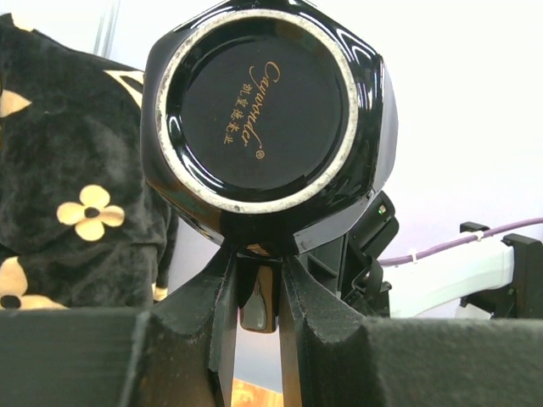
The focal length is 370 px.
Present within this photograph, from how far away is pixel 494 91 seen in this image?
2.343 ft

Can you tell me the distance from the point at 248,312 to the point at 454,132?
730mm

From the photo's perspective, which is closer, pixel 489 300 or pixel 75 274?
pixel 489 300

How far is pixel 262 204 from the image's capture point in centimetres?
8.4

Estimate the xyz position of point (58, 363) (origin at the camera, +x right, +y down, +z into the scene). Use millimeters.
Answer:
(-18, 14, 30)

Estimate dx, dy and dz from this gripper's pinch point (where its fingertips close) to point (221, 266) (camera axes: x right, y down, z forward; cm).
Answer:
(-1.1, 0.0, -3.5)

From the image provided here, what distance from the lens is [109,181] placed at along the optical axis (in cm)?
62.4

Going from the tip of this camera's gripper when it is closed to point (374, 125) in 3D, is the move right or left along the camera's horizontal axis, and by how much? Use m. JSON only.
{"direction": "right", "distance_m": 0.028}

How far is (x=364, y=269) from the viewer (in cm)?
34.7

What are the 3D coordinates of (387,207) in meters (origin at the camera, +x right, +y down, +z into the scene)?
(0.109, 0.004, 0.348)

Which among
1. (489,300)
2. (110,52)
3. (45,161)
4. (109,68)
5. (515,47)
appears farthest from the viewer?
(110,52)

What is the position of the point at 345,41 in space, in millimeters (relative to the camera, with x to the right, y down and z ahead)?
(17, -38, 85)

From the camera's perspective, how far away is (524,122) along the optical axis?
28.19 inches

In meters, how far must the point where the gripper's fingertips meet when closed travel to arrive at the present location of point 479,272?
0.361

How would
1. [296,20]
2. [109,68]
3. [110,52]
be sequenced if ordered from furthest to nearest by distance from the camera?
[110,52] → [109,68] → [296,20]

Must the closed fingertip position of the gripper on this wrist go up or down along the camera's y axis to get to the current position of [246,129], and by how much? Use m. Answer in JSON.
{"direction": "up", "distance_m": 0.038}

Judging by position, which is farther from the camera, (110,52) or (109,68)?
(110,52)

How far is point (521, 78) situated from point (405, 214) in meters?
0.334

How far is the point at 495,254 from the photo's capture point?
0.417 m

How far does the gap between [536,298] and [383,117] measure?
46.6 centimetres

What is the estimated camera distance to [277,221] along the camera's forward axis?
86 mm

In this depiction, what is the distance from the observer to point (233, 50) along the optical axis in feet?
0.290

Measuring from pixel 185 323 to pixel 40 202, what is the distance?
626 mm

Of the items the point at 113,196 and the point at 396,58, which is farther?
the point at 396,58

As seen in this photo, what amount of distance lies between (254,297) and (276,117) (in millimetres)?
60

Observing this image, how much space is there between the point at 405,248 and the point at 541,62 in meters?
0.434

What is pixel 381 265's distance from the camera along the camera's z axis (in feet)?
1.315
